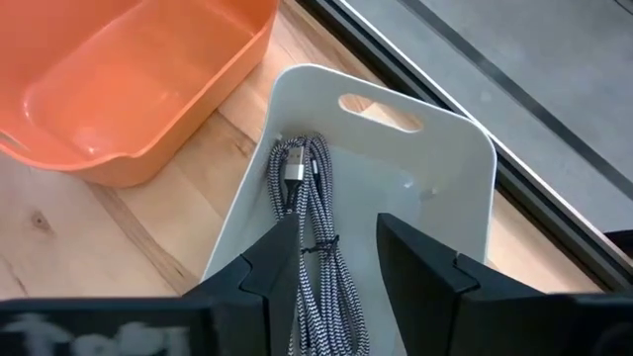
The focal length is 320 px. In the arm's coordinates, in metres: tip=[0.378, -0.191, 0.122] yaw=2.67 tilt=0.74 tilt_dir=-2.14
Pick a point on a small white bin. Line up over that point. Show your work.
Small white bin: at (434, 188)
Where the gripper would land: (315, 267)
Offset right in the image: about 0.088 m
Offset up in the image: about 0.057 m
Image right, in the arm's axes = (cos(yaw), sin(yaw)) = (cos(2.67), sin(2.67)) = (-0.891, 0.454)
Image up, in the arm's axes = (-sin(yaw), cos(yaw)) = (-0.454, -0.891)
Move = offset right * image right + offset up * image up = 0.088 * (-0.891, 0.454) + 0.057 * (-0.454, -0.891) = (-0.104, -0.011) m
New position = tip + move = (0.378, -0.191) + (-0.104, -0.011) = (0.274, -0.202) m
Length of the move = sqrt((-0.104)^2 + (-0.011)^2) = 0.105 m
Lined up before the move (within 0.02 m)? 0.105 >= 0.02, so no
